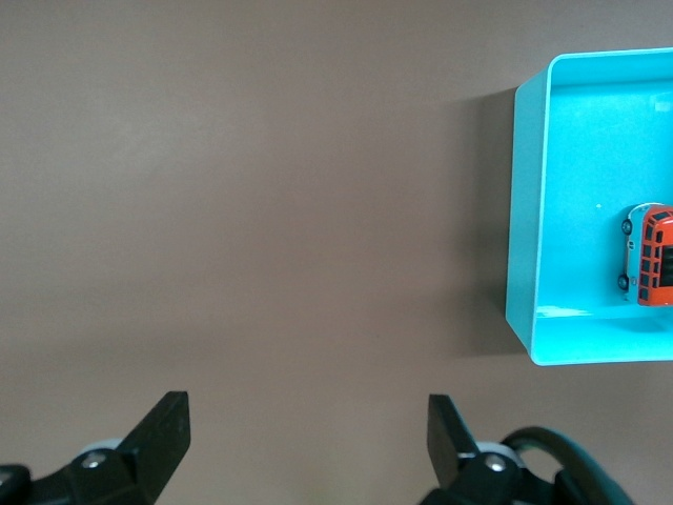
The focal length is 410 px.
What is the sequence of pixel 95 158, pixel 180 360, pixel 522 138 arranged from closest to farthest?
1. pixel 522 138
2. pixel 95 158
3. pixel 180 360

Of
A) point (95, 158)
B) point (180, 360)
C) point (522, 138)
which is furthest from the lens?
point (180, 360)

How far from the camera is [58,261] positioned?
534 mm

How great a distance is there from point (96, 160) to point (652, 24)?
68.2 cm

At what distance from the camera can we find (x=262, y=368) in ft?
1.846

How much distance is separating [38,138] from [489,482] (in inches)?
23.93

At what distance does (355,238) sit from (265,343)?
190 mm

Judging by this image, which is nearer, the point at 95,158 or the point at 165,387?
the point at 95,158

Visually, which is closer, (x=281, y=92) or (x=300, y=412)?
(x=281, y=92)

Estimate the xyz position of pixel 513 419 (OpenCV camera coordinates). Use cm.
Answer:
(24.9, 23.5, 57.6)

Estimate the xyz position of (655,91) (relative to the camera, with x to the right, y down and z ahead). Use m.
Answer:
(0.377, -0.195, 0.481)

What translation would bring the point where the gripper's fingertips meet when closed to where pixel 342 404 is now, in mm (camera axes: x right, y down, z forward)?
(15, 152, 409)

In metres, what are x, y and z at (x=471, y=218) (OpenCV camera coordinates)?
(0.168, -0.045, 0.516)

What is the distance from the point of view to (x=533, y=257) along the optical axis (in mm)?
435

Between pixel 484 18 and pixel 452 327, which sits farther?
pixel 452 327

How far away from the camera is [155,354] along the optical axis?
56.0 centimetres

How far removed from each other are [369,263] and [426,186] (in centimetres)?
12.0

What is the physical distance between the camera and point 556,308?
1.775ft

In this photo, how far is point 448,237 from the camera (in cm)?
52.1

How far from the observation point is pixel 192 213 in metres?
0.518

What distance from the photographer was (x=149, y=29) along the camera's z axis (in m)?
0.472

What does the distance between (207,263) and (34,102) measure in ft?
0.930

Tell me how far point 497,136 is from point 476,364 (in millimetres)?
303

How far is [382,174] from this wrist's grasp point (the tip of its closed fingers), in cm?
38.2

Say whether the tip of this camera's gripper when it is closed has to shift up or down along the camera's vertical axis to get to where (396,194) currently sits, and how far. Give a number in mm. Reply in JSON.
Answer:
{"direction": "up", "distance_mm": 135}

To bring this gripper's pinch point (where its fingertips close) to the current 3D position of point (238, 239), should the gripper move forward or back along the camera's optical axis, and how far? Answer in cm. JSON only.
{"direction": "forward", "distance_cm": 36.0}

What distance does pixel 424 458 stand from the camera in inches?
23.25
